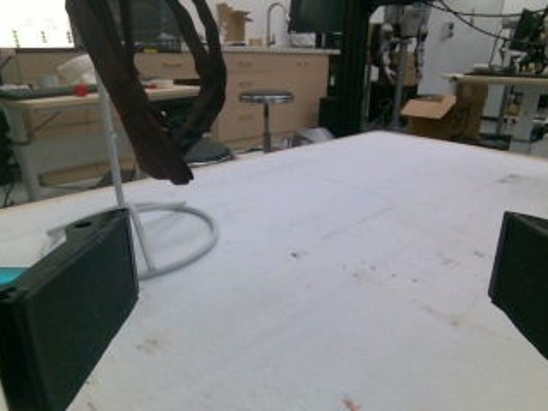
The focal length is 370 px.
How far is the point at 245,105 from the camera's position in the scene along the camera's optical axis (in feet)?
10.55

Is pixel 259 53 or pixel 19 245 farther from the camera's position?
pixel 259 53

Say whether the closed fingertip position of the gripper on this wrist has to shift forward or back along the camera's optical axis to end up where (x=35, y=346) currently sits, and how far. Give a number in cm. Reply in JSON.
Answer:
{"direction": "back", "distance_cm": 6.0}

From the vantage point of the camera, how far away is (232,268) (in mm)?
275

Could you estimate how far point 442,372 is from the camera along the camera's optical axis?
18.4 cm

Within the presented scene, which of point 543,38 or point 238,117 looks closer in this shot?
point 543,38

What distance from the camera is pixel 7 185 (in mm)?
2334

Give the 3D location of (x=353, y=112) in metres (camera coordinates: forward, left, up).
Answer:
(2.266, -0.486, 0.570)

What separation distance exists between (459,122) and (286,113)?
5.387 ft

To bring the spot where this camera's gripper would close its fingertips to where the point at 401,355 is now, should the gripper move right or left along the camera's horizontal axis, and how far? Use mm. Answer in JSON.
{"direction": "right", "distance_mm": 57}

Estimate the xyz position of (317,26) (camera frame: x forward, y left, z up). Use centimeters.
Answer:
(345.8, -40.8, 167.2)

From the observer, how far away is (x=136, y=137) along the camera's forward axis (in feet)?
0.75

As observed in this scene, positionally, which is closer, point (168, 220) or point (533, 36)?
point (168, 220)

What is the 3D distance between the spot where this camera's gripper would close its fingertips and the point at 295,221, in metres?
0.24

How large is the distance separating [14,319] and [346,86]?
2.33 m

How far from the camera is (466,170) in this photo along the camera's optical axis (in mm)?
520

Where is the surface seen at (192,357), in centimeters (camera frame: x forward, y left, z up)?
(19.2, 4.2, -7.9)

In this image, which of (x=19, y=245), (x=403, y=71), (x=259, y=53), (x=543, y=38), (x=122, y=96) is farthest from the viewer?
(x=403, y=71)

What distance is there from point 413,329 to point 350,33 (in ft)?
7.04

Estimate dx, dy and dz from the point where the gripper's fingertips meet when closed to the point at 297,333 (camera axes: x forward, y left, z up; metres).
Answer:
(0.097, -0.003, -0.065)

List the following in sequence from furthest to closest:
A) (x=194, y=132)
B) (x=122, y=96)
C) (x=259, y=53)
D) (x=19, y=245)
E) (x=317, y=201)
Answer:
(x=259, y=53) → (x=317, y=201) → (x=19, y=245) → (x=194, y=132) → (x=122, y=96)

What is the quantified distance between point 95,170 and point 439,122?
225.1 centimetres

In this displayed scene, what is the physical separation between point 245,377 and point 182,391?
30 millimetres

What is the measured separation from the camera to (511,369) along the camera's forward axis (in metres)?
0.19

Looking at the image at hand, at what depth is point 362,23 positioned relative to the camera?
80.23 inches

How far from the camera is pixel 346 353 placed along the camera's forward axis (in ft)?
0.64

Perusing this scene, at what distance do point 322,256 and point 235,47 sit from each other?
302.9 centimetres
